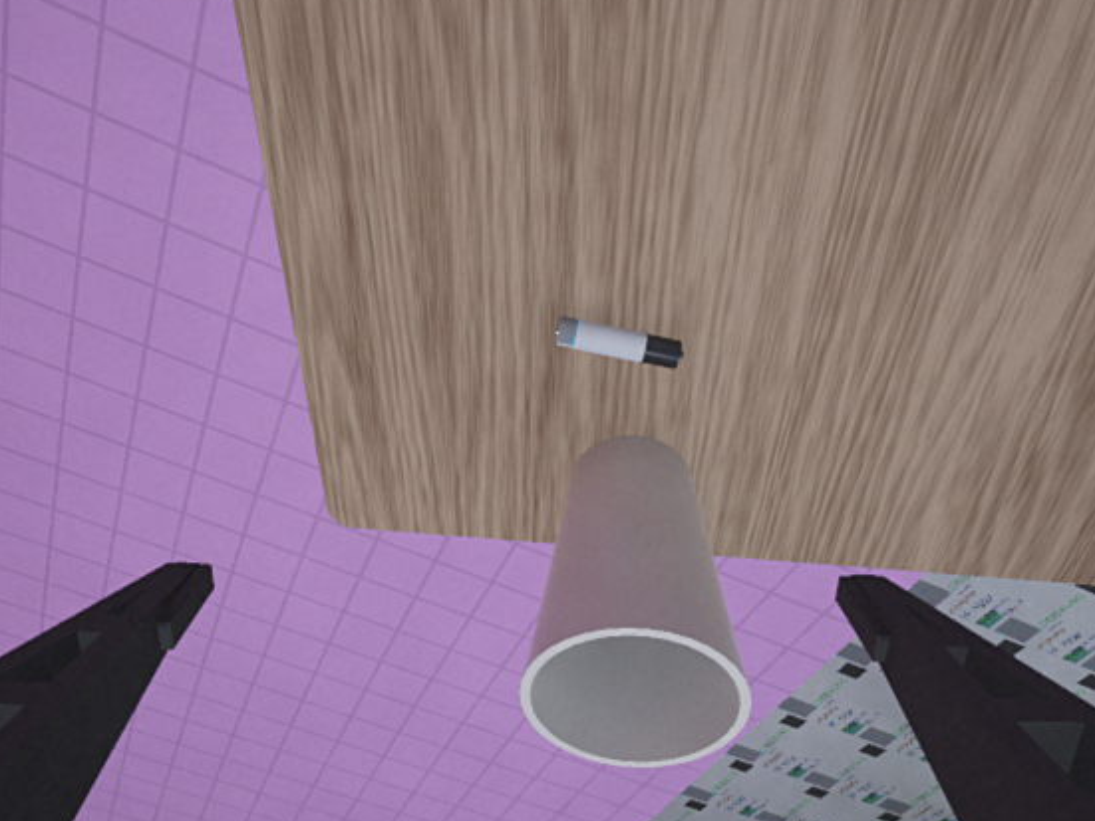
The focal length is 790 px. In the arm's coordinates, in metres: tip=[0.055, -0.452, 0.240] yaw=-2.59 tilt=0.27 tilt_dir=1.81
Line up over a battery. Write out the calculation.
Battery: pixel (619, 342)
Going straight down, the gripper lands at: (580, 169)
Error right in the picture ~ 0.017 m
Error up in the picture ~ -0.057 m
Picture right, in the arm's axes = (cos(yaw), sin(yaw)) = (cos(-2.59), sin(-2.59)) = (-0.852, -0.524)
Picture up, in the arm's axes = (-sin(yaw), cos(yaw)) = (0.524, -0.852)
Move = error right * picture right + error up * picture up = 0.017 * (-0.852, -0.524) + (-0.057) * (0.524, -0.852) = (-0.044, 0.040) m
Goal = tip + move = (0.055, -0.452) + (-0.044, 0.040) = (0.011, -0.412) m
Distance to move = sqrt((-0.044)**2 + 0.040**2) = 0.059 m
Lined up before the move (within 0.02 m)? 0.059 >= 0.02, so no
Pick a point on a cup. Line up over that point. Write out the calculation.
Cup: pixel (634, 587)
Going straight down, the gripper lands at: (580, 169)
Error right in the picture ~ 0.025 m
Error up in the picture ~ -0.095 m
Picture right, in the arm's axes = (cos(yaw), sin(yaw)) = (cos(-2.59), sin(-2.59)) = (-0.852, -0.524)
Picture up, in the arm's axes = (-sin(yaw), cos(yaw)) = (0.524, -0.852)
Move = error right * picture right + error up * picture up = 0.025 * (-0.852, -0.524) + (-0.095) * (0.524, -0.852) = (-0.071, 0.068) m
Goal = tip + move = (0.055, -0.452) + (-0.071, 0.068) = (-0.016, -0.384) m
Distance to move = sqrt((-0.071)**2 + 0.068**2) = 0.098 m
Lined up before the move (within 0.02 m)? 0.098 >= 0.02, so no
